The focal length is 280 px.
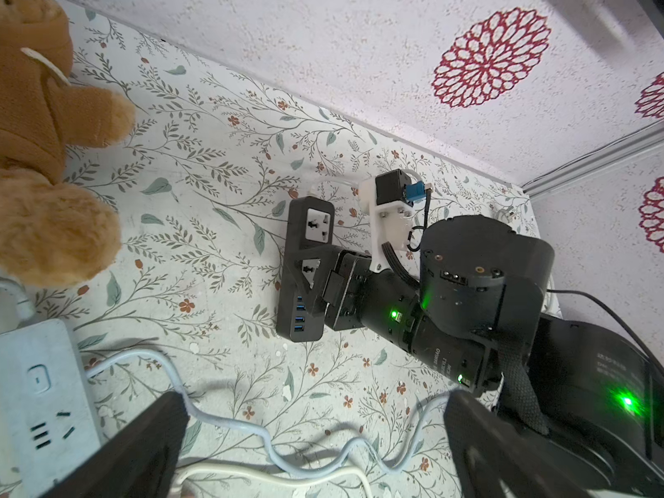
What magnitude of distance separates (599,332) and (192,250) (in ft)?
1.165

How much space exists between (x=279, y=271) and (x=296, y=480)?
214 mm

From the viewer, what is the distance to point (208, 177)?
33.9cm

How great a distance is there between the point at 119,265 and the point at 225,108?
0.232 metres

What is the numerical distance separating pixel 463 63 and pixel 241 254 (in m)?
0.454

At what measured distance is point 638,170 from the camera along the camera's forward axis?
0.663m

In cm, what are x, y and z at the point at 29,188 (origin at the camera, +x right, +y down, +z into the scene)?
(-17.8, -3.4, 15.6)

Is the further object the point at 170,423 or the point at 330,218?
the point at 330,218

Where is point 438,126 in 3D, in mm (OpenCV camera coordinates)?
(221, -240, 589)

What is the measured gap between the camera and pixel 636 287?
2.133ft

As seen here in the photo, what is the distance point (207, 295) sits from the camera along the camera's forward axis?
304mm

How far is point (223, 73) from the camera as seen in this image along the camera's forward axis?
38.9 centimetres

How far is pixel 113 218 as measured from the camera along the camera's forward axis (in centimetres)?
18.1

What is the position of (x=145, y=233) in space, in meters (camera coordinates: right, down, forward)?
(-0.199, -0.016, 0.290)

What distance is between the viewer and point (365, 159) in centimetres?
48.5

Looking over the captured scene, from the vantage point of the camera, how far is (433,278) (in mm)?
163

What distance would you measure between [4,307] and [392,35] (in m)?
0.533

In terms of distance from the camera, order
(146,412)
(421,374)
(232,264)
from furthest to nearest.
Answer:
(421,374), (232,264), (146,412)

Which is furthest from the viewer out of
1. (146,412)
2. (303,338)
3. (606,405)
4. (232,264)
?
(232,264)

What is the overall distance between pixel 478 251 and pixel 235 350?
0.847 ft

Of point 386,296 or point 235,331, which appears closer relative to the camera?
point 386,296

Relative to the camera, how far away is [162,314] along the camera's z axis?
278mm

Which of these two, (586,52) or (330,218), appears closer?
(330,218)
